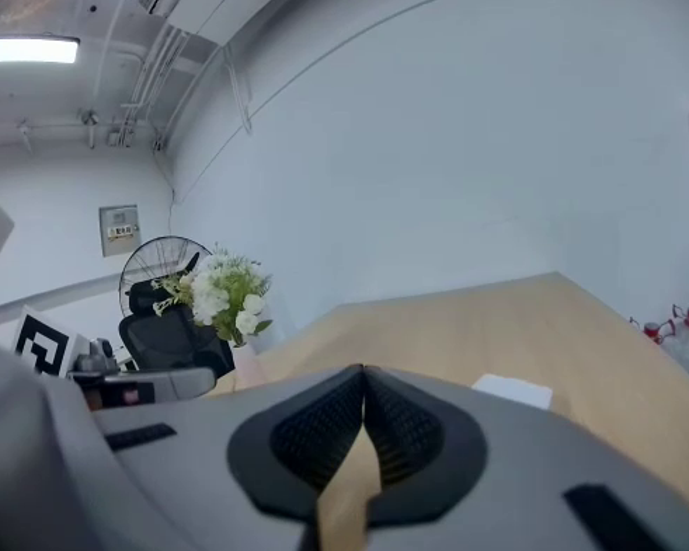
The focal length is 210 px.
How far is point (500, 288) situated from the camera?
61.2 cm

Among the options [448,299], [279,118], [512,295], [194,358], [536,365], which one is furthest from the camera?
[279,118]

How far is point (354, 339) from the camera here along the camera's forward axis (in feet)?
2.00

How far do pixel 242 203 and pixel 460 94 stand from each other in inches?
56.92

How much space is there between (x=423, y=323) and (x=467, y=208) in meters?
0.47

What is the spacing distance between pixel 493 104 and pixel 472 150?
8.17 inches

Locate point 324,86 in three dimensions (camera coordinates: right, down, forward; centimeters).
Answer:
(-13.0, -97.8, 87.5)

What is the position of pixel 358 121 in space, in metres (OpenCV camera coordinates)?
(0.048, -0.706, 0.833)

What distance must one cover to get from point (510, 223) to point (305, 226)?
965 mm

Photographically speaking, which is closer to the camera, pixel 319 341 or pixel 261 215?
pixel 319 341

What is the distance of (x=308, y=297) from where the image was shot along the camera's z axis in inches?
48.92

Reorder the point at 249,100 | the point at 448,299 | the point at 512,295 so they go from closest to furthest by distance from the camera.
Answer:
the point at 512,295, the point at 448,299, the point at 249,100

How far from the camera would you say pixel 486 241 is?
2.217 feet

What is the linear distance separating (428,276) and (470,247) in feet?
0.69

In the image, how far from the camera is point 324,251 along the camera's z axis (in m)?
1.09

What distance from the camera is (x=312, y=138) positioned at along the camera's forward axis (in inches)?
38.75

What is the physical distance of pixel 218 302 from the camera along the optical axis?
0.36 metres

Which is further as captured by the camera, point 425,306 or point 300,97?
point 300,97

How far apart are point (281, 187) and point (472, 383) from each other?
1259 millimetres

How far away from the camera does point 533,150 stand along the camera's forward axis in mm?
499

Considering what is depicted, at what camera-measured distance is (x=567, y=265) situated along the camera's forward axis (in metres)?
0.52

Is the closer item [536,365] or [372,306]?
[536,365]

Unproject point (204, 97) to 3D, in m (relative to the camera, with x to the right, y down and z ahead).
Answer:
(-1.410, -1.669, 1.483)
